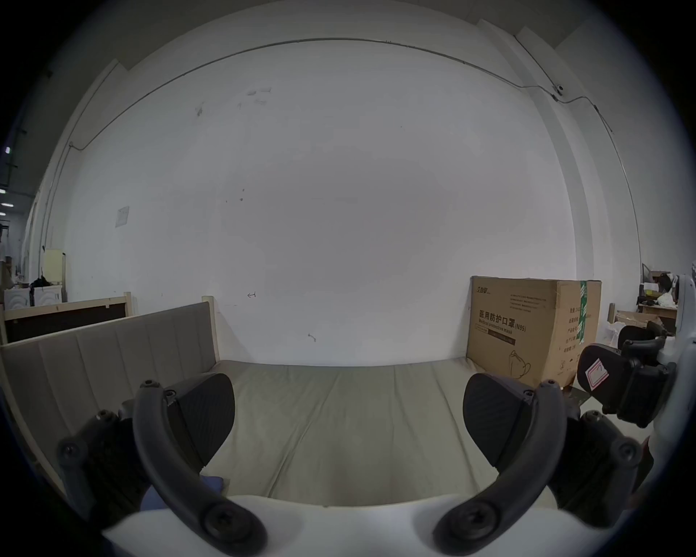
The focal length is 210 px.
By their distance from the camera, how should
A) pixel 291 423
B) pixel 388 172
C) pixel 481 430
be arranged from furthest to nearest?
1. pixel 388 172
2. pixel 291 423
3. pixel 481 430

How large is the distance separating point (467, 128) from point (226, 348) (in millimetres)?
2168

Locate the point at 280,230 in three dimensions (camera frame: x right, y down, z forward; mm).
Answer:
(-361, -259, 1039)

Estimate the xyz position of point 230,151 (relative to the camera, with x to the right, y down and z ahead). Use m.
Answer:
(-0.755, -0.820, 1.008)

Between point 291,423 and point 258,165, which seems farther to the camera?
point 258,165

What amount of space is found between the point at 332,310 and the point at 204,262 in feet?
2.662

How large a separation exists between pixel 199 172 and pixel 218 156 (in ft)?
0.552

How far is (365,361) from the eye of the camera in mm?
1077

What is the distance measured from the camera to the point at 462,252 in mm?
1078

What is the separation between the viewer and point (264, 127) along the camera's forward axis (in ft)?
3.319

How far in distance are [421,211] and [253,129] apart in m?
1.175

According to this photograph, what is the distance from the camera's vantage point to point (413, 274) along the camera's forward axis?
3.519 ft

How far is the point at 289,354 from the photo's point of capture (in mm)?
1062

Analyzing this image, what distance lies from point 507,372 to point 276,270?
1.264m

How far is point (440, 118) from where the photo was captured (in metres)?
1.041

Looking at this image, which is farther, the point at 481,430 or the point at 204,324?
the point at 204,324

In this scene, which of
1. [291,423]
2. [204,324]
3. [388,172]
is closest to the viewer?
[291,423]

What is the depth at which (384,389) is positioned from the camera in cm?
80.5

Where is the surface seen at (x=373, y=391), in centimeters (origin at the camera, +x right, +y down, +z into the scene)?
(10.8, 47.9, 79.9)

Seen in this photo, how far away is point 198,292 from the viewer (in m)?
1.030

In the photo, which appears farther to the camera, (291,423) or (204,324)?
(204,324)

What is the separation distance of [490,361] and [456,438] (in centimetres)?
57.4

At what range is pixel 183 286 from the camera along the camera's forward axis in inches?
40.34
